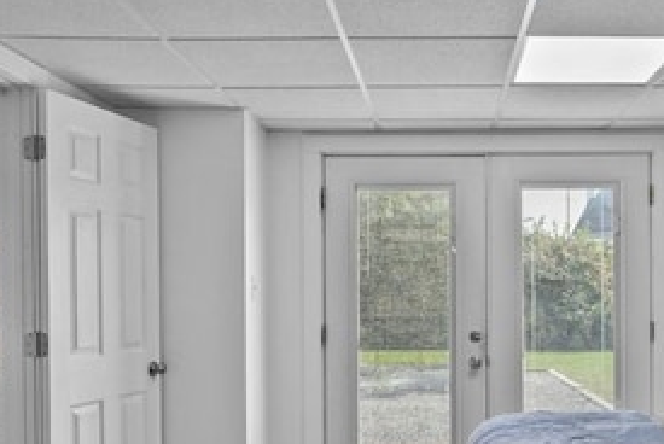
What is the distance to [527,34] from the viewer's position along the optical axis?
3323 millimetres

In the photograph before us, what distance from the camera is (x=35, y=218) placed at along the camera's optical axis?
3925mm

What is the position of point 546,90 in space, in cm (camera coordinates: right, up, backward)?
(94, 57, -420)

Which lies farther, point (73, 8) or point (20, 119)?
point (20, 119)

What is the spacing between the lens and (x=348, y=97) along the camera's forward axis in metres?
4.44

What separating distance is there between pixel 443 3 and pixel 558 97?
4.79 feet

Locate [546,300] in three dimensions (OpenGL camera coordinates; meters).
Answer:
(1.17, -0.42, -5.16)

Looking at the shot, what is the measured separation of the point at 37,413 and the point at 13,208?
0.80 m

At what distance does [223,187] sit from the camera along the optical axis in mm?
4795

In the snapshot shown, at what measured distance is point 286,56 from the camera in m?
3.74

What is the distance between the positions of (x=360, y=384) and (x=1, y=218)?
6.93 feet

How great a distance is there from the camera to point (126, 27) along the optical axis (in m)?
3.42

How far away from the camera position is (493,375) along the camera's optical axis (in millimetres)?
5140

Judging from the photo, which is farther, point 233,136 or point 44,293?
point 233,136

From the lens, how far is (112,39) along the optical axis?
3.59m

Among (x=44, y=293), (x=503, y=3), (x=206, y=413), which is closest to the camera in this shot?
(x=503, y=3)

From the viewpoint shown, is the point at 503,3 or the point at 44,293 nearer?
the point at 503,3

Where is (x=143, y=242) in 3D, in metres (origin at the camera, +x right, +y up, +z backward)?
(-0.86, -0.11, -4.64)

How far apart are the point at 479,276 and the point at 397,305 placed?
0.47m

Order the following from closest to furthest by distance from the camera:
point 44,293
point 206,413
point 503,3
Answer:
1. point 503,3
2. point 44,293
3. point 206,413

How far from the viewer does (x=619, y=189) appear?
5166 millimetres

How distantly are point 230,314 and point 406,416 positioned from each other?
1168mm

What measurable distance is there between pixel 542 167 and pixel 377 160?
89 cm
